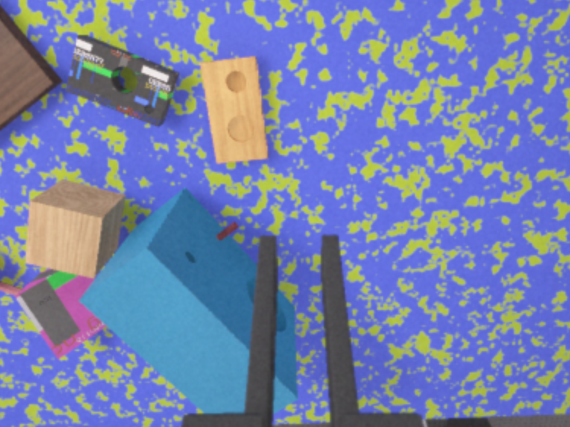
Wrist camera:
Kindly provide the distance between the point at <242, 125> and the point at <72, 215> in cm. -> 13.5 cm
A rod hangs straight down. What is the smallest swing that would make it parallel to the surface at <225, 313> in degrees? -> 1°
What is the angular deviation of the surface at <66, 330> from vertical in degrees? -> 46°
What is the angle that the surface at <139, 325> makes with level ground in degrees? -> 0°
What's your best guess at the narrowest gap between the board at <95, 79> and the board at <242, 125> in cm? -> 1.7 cm
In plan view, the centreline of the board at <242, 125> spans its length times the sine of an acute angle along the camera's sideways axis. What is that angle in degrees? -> 6°
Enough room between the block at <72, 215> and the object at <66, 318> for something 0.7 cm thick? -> Yes
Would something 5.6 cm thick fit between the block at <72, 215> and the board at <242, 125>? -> Yes
